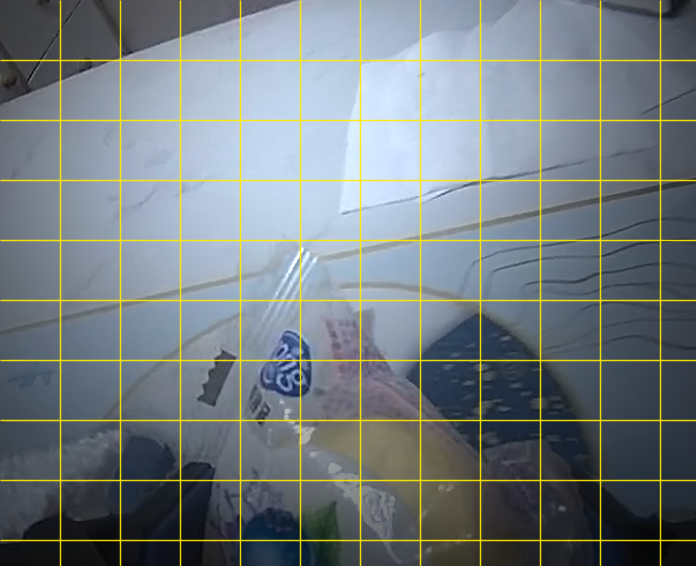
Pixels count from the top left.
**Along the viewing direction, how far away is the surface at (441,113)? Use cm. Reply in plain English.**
The surface at (441,113) has a depth from the camera of 44.4 centimetres.

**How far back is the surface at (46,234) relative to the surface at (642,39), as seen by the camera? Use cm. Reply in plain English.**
The distance from the camera to the surface at (46,234) minus the distance to the surface at (642,39) comes out to 8.8 centimetres.

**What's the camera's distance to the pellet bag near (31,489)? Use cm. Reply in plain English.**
The pellet bag near (31,489) has a depth from the camera of 18.5 centimetres.

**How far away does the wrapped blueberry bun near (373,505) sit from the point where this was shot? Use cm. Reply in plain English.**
In this image, the depth of the wrapped blueberry bun near (373,505) is roughly 11.4 centimetres.

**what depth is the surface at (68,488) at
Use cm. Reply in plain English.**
From the lens, the surface at (68,488) is about 18.7 centimetres away.

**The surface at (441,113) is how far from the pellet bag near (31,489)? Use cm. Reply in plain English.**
The segment joining the pellet bag near (31,489) and the surface at (441,113) has a length of 32.6 centimetres.

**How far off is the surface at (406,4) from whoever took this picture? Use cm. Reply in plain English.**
The camera is separated from the surface at (406,4) by 54.9 centimetres.

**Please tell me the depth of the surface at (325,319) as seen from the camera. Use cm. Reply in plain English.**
The camera depth at the surface at (325,319) is 13.8 centimetres.

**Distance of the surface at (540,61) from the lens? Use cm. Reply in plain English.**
The surface at (540,61) has a depth from the camera of 44.3 centimetres.

